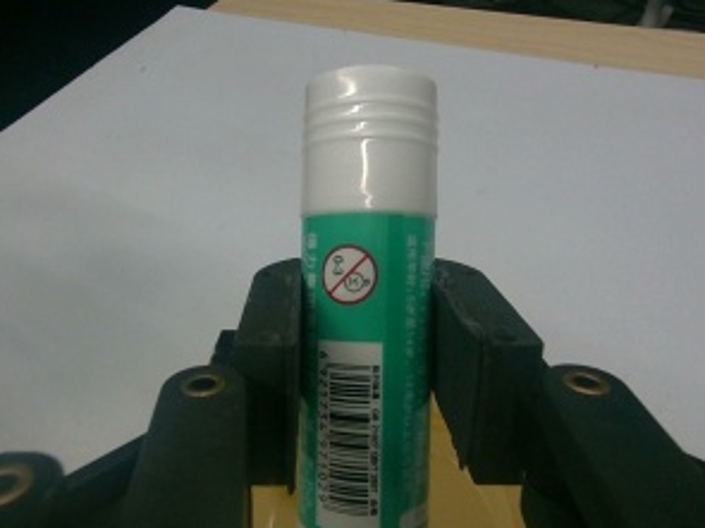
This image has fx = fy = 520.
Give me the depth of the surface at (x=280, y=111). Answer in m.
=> Roughly 0.373 metres
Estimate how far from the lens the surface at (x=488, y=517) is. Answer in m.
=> Roughly 0.183 metres
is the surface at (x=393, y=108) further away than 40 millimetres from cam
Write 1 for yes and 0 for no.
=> 1
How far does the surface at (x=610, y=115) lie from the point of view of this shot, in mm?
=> Roughly 324 millimetres
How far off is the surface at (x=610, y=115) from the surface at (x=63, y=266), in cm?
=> Roughly 34.1 centimetres
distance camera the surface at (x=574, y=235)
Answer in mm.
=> Roughly 268 millimetres
